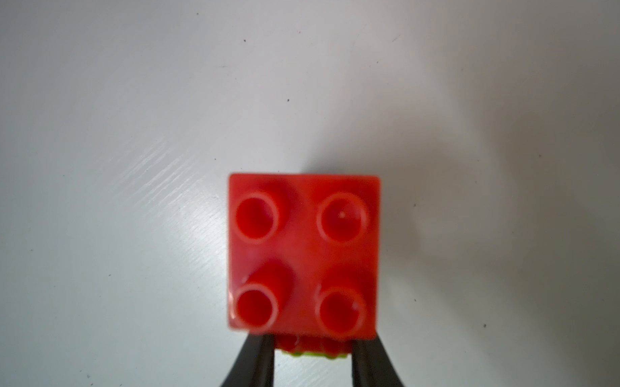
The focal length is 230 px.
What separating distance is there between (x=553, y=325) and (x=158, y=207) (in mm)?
246

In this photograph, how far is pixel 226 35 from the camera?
130 mm

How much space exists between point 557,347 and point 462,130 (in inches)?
5.28

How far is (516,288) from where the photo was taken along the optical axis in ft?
0.440

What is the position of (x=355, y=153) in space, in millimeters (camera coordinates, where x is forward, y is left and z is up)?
(133, -27, 22)

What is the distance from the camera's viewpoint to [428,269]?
0.446 feet

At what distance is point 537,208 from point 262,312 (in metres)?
0.161

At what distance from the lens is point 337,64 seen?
129mm

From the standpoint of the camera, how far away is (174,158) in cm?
13.7

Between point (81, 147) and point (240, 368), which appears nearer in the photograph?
point (240, 368)

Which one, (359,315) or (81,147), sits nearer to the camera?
(359,315)

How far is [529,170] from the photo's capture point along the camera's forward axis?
129mm

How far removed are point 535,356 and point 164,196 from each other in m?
0.242

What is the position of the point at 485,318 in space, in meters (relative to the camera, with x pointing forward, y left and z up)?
(0.136, -0.105, -0.070)

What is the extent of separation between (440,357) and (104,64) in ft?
0.859

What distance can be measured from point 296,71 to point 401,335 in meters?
0.161

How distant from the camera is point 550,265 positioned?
0.434 feet

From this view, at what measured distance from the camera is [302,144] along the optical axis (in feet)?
0.436

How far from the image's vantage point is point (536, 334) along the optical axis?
136mm

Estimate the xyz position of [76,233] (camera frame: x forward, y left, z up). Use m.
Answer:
(0.143, 0.147, -0.023)

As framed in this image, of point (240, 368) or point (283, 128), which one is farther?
point (283, 128)
